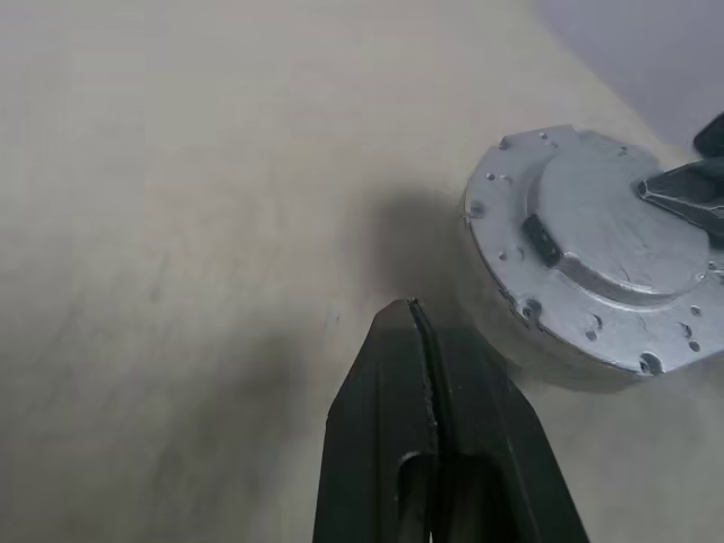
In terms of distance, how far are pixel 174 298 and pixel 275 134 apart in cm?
9.5

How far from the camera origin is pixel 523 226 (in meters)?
0.128

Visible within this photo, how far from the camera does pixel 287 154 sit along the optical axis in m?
0.194

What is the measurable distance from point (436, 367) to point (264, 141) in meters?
0.153

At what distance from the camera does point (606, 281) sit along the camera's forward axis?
0.363 ft

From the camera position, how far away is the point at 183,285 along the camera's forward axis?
0.463 feet

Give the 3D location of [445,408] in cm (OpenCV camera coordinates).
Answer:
(1.2, 1.9, 6.2)

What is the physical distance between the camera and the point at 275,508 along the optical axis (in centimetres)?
11.1

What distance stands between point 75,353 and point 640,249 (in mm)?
154

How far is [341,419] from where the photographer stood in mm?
64

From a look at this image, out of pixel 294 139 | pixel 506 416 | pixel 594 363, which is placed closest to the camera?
pixel 506 416

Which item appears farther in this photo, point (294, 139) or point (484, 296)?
point (294, 139)

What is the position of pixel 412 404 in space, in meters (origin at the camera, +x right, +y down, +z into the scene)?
(0.007, 0.018, 0.063)

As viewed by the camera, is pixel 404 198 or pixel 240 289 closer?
pixel 240 289

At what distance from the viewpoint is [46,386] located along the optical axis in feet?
0.368

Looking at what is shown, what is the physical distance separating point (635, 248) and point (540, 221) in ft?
0.086

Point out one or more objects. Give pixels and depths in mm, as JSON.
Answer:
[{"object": "flat grey metal lid", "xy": [615, 233], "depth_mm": 120}]

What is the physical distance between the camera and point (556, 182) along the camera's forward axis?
0.433ft
